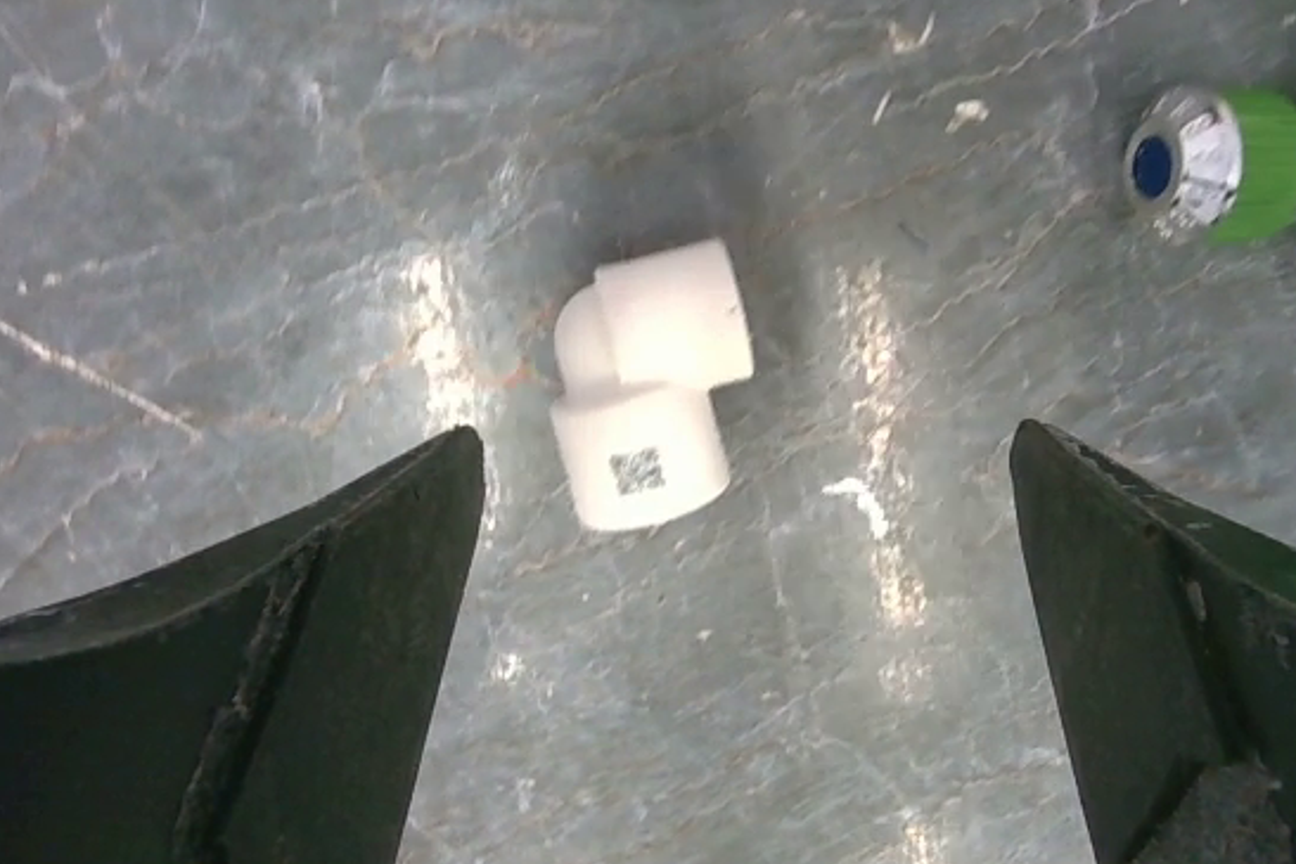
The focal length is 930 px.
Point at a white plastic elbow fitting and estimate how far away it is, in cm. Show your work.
Position in the image: (652, 337)
Opposite edges: (622, 263), (684, 514)
Span in the image = sqrt((684 - 622)^2 + (514 - 263)^2) = 259 px
Actual span ≈ 5.8 cm
Distance from the camera = focal length * actual span / span in the image = 930 * 5.8 / 259 = 20.8 cm
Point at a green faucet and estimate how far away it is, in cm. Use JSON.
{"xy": [1235, 164], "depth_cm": 20.6}
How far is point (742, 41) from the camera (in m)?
0.228
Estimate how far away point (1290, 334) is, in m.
0.256
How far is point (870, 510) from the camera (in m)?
0.251
